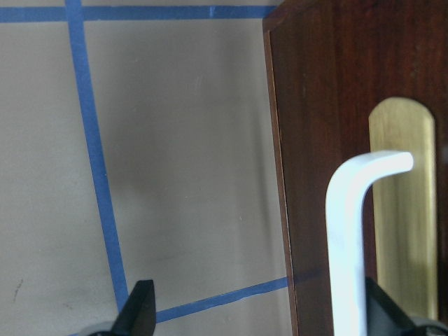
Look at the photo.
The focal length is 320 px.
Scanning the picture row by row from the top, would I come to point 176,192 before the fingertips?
Yes.
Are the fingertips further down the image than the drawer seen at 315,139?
Yes.
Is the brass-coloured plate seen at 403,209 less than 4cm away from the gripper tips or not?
No
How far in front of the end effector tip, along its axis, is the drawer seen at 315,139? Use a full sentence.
The forward distance from the fingertips along the tool axis to the drawer seen at 315,139 is 0.070m.
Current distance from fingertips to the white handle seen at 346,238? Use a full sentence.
The white handle seen at 346,238 is located 0.054m from the end effector's fingertips.
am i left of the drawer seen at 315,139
Yes
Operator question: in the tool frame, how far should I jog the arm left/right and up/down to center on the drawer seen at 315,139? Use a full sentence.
The alignment correction needed for the drawer seen at 315,139 in gripper coordinates is 0.048m right and 0.070m up.
